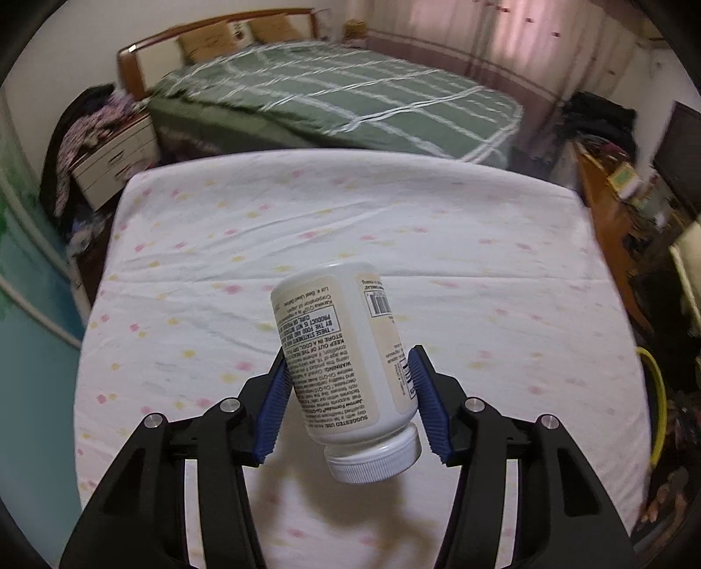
The white pill bottle has a width of 45 millimeters.
In this image, the depth of the green checked cover is roughly 825 millimeters.
The distance from the camera to the white spotted bed sheet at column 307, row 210 is 228 millimeters.
Measured from the camera, the white pill bottle is 91 millimeters away.
As the crow flies, the green checked cover at column 333, row 101 to the white spotted bed sheet is 867 millimeters.
